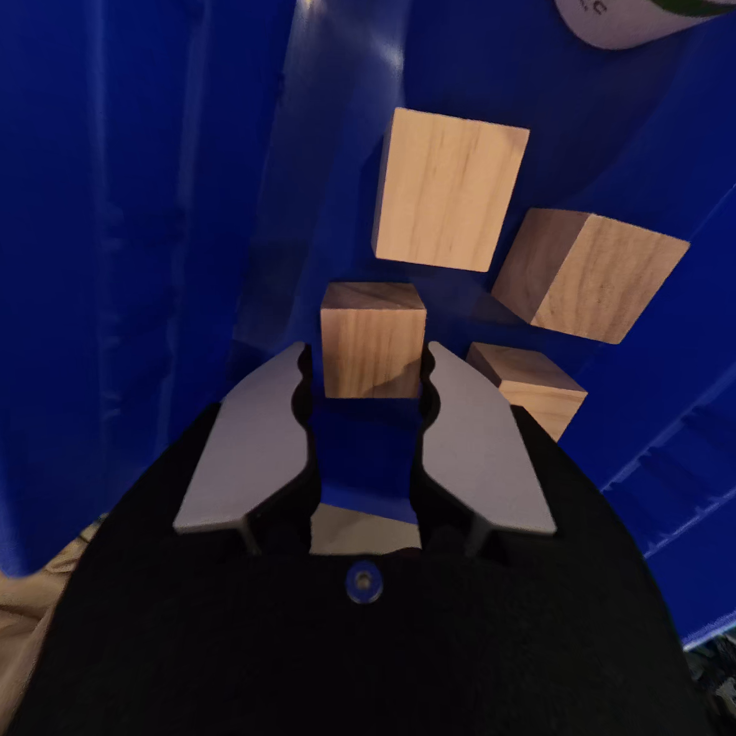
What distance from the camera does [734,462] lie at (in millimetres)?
107

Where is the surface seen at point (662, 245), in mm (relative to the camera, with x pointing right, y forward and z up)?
(94, 99, 39)

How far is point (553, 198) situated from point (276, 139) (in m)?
0.116

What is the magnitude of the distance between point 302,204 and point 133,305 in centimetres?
7.8

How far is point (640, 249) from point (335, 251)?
11.0cm

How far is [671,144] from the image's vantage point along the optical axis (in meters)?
0.118

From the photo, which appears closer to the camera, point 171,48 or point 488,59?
point 171,48

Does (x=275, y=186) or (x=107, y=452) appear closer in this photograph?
(x=107, y=452)

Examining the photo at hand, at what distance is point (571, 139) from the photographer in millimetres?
122

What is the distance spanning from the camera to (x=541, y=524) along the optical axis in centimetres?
6.1

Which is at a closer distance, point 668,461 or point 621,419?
point 668,461

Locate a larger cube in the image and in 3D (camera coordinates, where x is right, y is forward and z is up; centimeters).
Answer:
[450,191], at (2.4, 9.1, 5.2)

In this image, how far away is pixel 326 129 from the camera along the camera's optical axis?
0.116 meters

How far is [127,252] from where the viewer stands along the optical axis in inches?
2.84

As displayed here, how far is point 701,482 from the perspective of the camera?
4.46 inches

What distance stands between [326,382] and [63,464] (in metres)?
0.078

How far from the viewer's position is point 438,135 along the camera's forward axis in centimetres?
8.5

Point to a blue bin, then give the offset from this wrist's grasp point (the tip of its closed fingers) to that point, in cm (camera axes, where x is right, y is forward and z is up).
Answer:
[139, 239], offset (-5.4, -6.9, 2.2)

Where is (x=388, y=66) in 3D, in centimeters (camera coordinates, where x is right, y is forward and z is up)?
(0.7, 10.9, 10.7)
